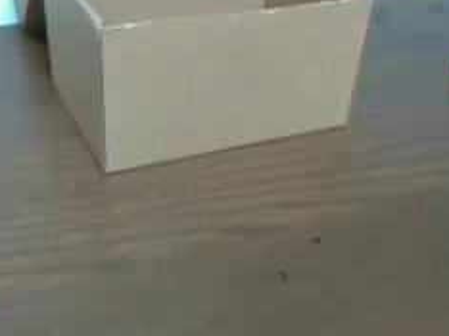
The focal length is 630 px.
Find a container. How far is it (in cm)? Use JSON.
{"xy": [208, 54], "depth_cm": 37.8}
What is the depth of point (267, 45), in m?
0.392
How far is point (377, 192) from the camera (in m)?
0.410
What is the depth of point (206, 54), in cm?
37.7
